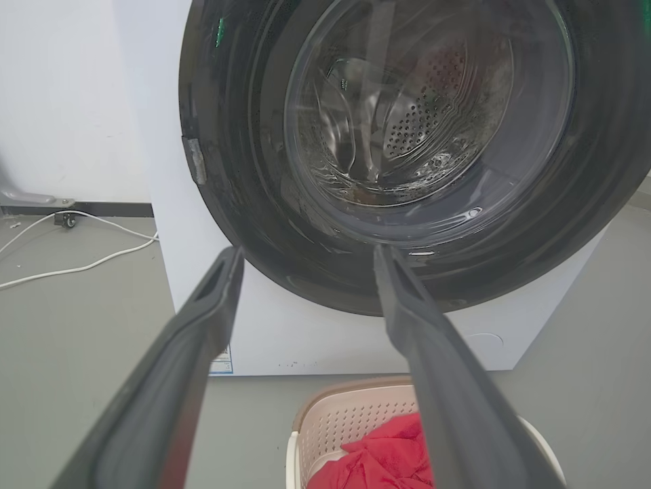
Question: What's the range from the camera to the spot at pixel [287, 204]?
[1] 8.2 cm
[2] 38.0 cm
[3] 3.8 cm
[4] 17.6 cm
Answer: 2

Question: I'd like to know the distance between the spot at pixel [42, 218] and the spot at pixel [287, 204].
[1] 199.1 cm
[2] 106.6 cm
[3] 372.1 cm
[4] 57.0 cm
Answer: 2

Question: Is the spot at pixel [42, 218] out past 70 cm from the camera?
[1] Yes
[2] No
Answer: 1

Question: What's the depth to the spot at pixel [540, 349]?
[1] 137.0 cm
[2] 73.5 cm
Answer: 2

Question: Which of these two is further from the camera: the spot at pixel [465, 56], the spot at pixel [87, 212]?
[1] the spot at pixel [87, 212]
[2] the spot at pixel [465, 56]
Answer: 1

